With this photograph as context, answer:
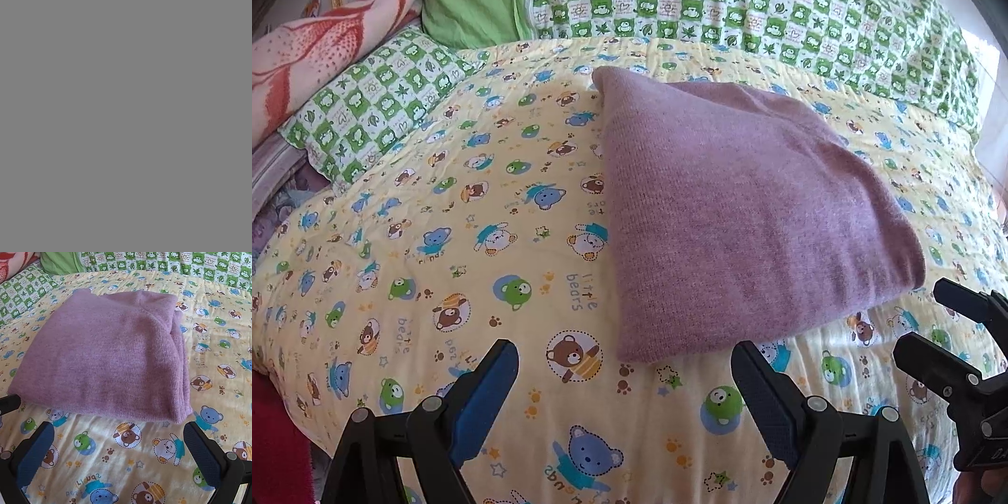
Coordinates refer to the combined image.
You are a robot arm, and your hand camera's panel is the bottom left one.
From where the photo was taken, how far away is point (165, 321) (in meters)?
0.183

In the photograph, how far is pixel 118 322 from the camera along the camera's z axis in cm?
19.5

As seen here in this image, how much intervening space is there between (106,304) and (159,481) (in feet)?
0.871

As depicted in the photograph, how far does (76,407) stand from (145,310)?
0.521 ft

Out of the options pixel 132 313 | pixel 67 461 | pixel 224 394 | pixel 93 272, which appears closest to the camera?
pixel 67 461

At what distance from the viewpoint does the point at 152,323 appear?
172 mm

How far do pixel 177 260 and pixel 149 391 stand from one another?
46.4cm

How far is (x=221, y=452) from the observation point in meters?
0.066

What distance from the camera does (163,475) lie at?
117 millimetres

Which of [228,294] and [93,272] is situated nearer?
[228,294]

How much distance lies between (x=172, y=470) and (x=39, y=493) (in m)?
0.141

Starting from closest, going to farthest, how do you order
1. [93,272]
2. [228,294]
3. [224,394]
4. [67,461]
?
[67,461] → [224,394] → [228,294] → [93,272]

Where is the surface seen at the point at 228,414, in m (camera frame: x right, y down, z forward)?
(0.114, 0.039, 0.141)

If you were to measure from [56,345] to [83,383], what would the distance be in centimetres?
7.3

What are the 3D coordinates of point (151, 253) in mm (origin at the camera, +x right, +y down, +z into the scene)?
(88, -401, 371)

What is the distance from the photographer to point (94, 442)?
153 millimetres

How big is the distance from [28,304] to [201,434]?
2.121 feet

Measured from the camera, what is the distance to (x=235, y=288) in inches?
12.66

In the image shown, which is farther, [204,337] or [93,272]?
[93,272]

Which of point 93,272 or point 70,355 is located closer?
point 70,355

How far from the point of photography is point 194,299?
312 mm

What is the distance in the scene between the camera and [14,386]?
0.166 metres

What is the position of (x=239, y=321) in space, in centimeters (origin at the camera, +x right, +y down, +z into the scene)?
(24.6, -12.1, 25.0)
